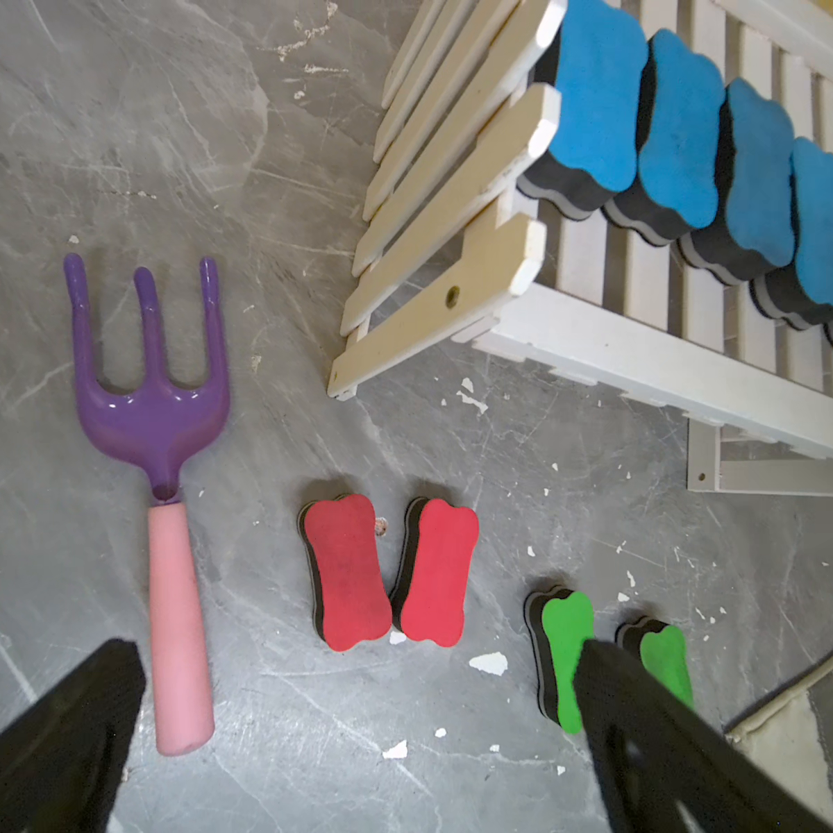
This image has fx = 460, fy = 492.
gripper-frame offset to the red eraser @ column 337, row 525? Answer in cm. left 0.7 centimeters / down 7.4 centimeters / forward 12.8 centimeters
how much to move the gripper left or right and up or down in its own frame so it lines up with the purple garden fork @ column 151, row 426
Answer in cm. left 9.9 centimeters / down 2.5 centimeters
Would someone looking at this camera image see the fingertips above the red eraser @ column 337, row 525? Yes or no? no
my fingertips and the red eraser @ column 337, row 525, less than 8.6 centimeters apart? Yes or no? no
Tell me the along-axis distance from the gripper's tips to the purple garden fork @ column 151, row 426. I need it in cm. 13.9 centimeters
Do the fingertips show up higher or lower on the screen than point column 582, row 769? higher
